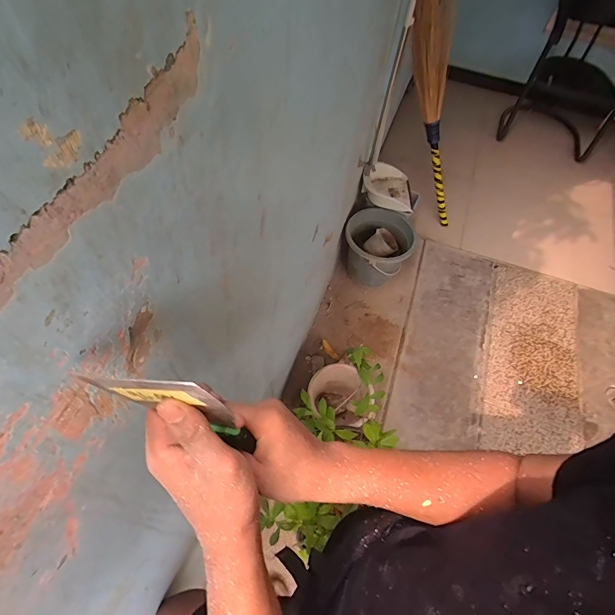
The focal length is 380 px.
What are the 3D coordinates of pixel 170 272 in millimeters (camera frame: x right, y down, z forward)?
(-130, -33, 358)

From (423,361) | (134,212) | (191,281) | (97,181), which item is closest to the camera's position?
(97,181)

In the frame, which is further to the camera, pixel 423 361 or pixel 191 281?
pixel 423 361

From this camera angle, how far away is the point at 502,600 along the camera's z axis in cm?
22.8

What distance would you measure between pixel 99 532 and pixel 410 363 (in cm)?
145.2

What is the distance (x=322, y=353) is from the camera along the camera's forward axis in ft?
5.40

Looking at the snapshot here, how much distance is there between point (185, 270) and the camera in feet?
1.25

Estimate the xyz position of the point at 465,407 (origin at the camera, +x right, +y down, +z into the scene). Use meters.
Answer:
(0.663, 0.417, 1.579)

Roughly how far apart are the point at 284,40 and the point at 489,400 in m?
1.58

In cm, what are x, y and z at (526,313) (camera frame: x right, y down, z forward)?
(107.3, 2.9, 184.8)

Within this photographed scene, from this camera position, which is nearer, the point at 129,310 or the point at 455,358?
the point at 129,310

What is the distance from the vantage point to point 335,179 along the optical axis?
1232 mm

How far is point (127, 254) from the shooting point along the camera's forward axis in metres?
0.28

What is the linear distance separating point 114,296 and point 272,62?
327 millimetres

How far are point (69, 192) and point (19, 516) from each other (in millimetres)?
227

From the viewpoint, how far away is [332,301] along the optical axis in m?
1.84

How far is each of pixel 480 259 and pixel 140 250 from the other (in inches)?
80.90

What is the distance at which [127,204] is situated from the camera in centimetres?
26.6

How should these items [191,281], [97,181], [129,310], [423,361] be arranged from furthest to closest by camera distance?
1. [423,361]
2. [191,281]
3. [129,310]
4. [97,181]

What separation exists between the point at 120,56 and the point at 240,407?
10.35 inches

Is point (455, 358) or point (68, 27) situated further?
point (455, 358)

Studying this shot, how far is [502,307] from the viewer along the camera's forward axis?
1.86 metres

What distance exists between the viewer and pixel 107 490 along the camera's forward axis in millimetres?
379
